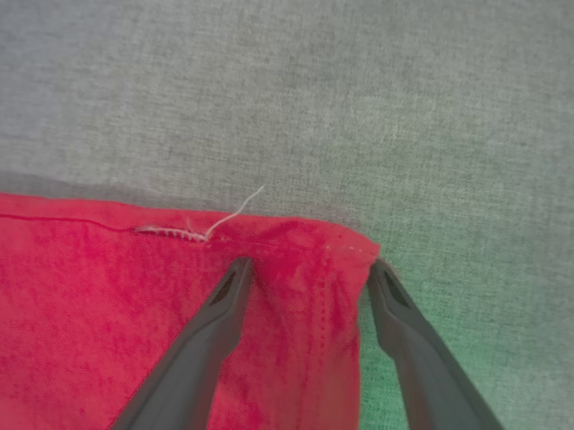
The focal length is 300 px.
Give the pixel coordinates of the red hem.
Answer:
(305,251)

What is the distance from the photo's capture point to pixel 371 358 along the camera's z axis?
10.0 cm

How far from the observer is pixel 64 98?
0.432ft

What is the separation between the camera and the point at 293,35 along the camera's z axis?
121mm

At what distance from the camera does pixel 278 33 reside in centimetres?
12.2

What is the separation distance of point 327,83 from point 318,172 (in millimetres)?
34

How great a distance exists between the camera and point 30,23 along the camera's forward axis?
0.137 meters

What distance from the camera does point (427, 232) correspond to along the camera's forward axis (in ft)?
0.355

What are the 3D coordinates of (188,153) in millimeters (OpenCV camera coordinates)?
(-39, -24, 122)

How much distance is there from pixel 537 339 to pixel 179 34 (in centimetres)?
18.3

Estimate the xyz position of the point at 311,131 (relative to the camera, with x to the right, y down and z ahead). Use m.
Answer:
(0.010, -0.033, 0.117)

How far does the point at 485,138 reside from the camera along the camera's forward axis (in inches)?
4.25

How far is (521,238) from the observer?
0.103 meters

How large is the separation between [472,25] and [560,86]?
0.041 meters

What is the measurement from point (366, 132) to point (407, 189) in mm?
27
